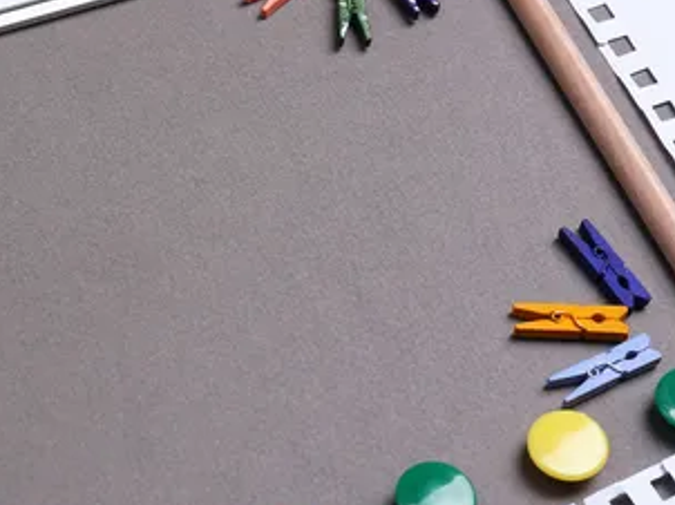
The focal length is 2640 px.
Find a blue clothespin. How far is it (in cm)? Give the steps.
Pixel: (606, 369)
Opposite edges: (548, 387), (653, 349)
Size in pixels = √((653 - 548)² + (387 - 349)²) = 112 px
True size ≈ 3.0 cm
Depth = focal length · true size / size in pixels = 2640 · 3.0 / 112 = 70.7 cm
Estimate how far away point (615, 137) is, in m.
0.750
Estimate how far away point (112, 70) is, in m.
0.767
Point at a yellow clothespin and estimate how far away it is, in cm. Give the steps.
Pixel: (571, 320)
Opposite edges: (510, 313), (629, 327)
Size in pixels = √((629 - 510)² + (327 - 313)²) = 120 px
True size ≈ 3.2 cm
Depth = focal length · true size / size in pixels = 2640 · 3.2 / 120 = 70.4 cm
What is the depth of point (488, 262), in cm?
73.4
